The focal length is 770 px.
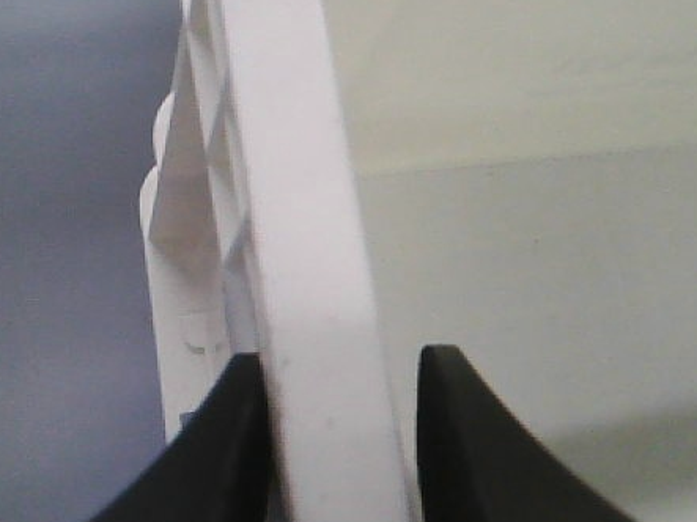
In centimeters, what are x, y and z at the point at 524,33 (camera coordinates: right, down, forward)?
(5.8, -7.4, 25.0)

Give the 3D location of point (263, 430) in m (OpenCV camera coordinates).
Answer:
(-0.011, 0.022, 0.102)

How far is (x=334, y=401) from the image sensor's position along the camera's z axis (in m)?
0.10

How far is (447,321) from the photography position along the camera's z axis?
0.34 meters

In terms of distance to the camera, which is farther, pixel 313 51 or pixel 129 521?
pixel 313 51

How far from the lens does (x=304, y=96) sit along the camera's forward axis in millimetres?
110

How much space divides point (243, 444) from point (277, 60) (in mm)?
54

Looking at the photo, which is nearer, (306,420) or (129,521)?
(129,521)

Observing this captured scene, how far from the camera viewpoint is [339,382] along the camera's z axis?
0.10 meters

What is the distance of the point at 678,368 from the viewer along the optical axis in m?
0.36

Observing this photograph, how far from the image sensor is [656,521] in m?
0.34

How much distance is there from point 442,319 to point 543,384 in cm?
5.2

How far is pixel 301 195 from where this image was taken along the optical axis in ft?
0.35

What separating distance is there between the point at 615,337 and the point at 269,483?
0.28 m

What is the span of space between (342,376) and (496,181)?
0.28 m

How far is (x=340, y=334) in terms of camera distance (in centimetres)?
10.2

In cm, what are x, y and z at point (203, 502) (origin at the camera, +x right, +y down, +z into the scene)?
(-1.4, 2.4, 7.8)

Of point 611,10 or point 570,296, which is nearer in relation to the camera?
point 611,10

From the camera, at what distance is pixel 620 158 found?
385mm

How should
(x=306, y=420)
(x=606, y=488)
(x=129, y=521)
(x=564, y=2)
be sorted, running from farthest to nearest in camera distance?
(x=606, y=488), (x=564, y=2), (x=306, y=420), (x=129, y=521)

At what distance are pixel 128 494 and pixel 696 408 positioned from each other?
0.33m

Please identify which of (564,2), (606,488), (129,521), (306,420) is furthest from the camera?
(606,488)

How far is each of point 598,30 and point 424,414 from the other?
0.636 ft
